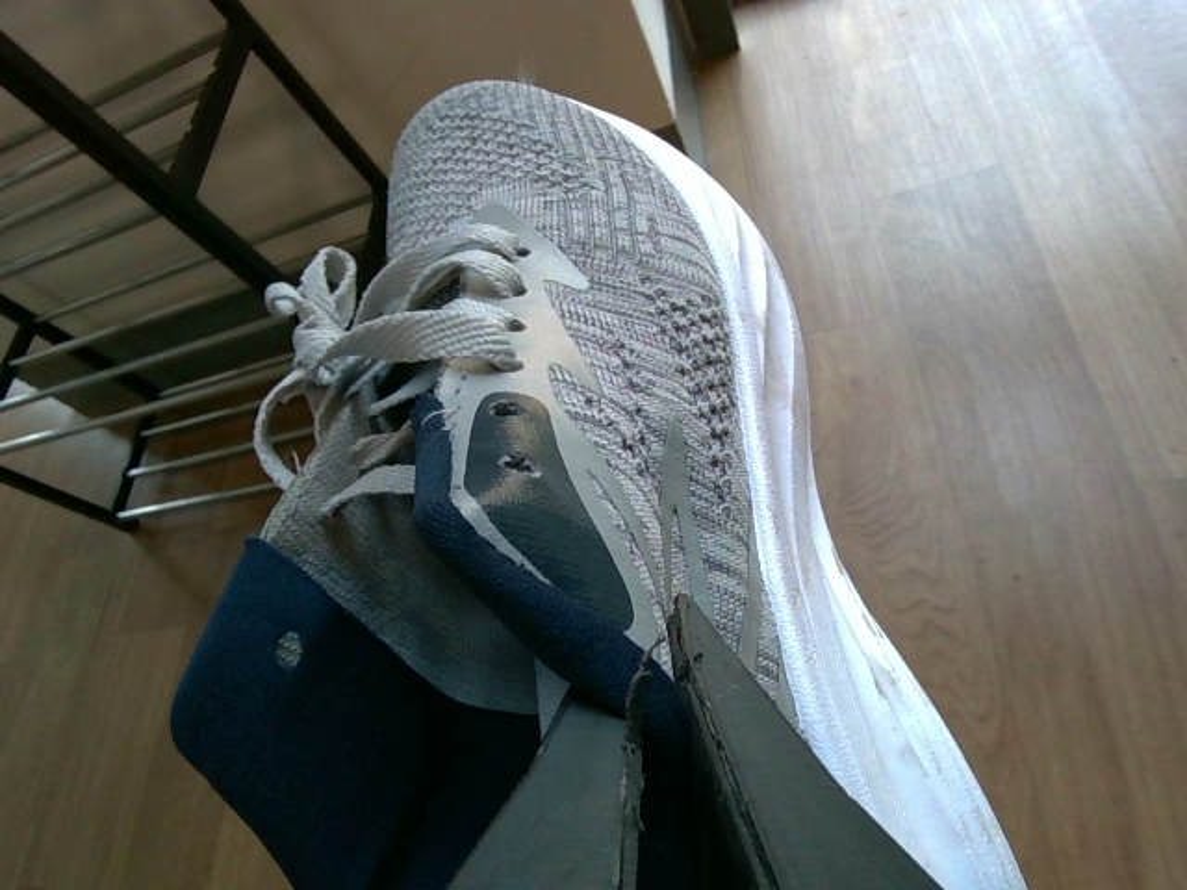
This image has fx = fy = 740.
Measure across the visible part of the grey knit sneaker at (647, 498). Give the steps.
Actual size ≈ 15.3 cm
Endpoints: (387, 267), (984, 798)
Size in the image = √((984 − 387)² + (798 − 267)²) = 799 px
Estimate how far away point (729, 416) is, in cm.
13.9
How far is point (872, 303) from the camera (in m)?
0.667
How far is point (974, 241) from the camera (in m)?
0.657
